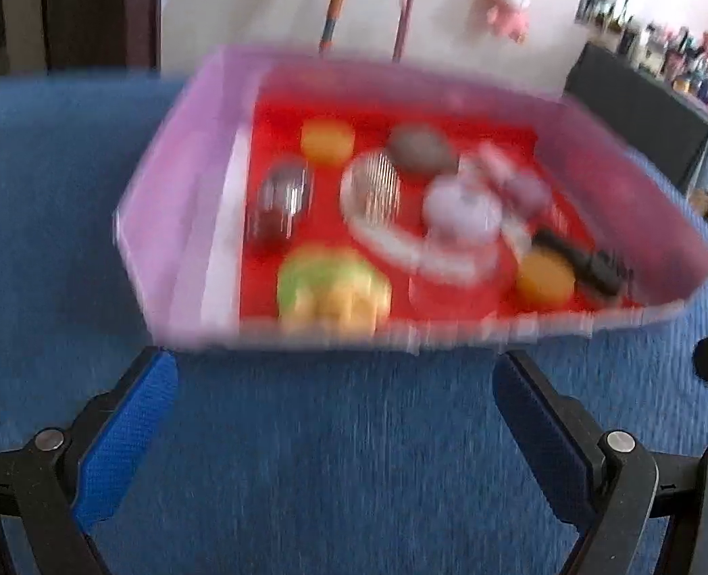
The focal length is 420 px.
What's the depth of the pink box @ (174, 184) in this frame? Answer in a sentence.
The z-distance from the camera to the pink box @ (174, 184) is 0.180 metres.
Point (573, 19) or point (561, 500), farther from camera? Answer in a sentence.
In this photo, of point (573, 19) and point (561, 500), the more distant one is point (573, 19).
Is the distance from the camera to point (173, 241) smaller than the distance from the camera to point (123, 157)?
Yes.
Tell me the distance between the pink box @ (174, 184) and point (402, 164). Answer in a sentence.
Measured point to point, the pink box @ (174, 184) and point (402, 164) are 0.164 metres apart.
What's the straight distance from point (123, 157) over to point (426, 161)? Answer in a sentence.
The direct distance between point (123, 157) and point (426, 161) works out to 0.213 metres.
Q: distance between point (573, 35) and point (573, 19)? Answer in a sentence.
As the crow flies, point (573, 35) to point (573, 19) is 0.063 metres.
